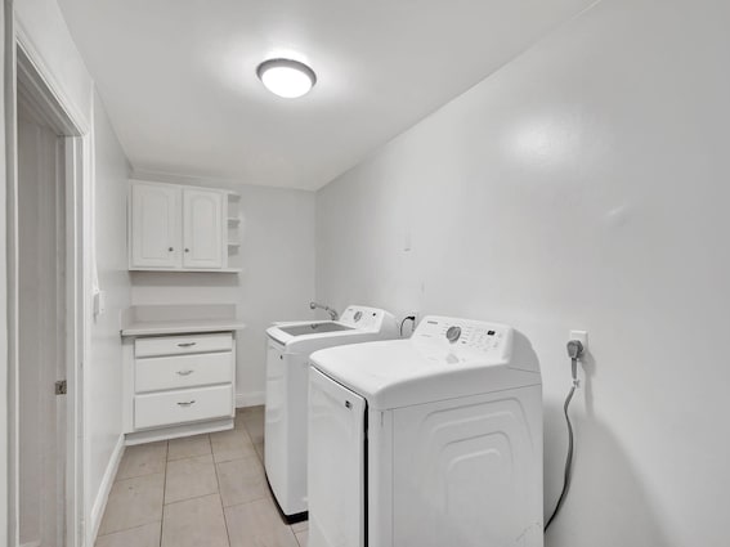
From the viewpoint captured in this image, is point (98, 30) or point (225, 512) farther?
point (225, 512)

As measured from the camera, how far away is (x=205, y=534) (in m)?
1.96

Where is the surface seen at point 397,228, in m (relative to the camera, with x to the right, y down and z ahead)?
(0.21, -0.30, 2.56)

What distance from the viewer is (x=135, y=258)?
3201 mm

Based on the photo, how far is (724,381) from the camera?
101 cm

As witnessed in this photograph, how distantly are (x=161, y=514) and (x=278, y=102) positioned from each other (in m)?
2.30

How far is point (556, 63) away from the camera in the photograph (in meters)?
1.48

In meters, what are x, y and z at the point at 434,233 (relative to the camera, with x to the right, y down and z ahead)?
(0.39, -0.22, 2.18)

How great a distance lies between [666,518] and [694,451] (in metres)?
0.24

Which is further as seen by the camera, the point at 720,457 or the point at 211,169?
the point at 211,169

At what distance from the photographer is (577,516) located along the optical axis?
139 cm

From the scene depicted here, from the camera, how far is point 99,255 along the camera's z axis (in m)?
2.06

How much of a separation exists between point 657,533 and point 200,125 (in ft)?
9.46

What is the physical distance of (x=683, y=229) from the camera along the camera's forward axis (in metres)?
1.09

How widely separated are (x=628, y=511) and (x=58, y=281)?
2.25 metres

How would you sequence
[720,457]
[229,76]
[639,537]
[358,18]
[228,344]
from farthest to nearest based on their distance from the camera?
[228,344] > [229,76] > [358,18] > [639,537] > [720,457]

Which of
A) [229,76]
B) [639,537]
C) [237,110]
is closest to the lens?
[639,537]

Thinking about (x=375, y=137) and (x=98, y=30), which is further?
(x=375, y=137)

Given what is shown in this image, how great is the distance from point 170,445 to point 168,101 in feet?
7.97

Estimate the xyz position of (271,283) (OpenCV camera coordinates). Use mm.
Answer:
(-948, 104, 4000)

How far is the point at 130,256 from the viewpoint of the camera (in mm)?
3189

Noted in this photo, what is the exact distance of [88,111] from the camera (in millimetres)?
1829

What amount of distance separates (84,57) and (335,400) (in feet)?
5.88
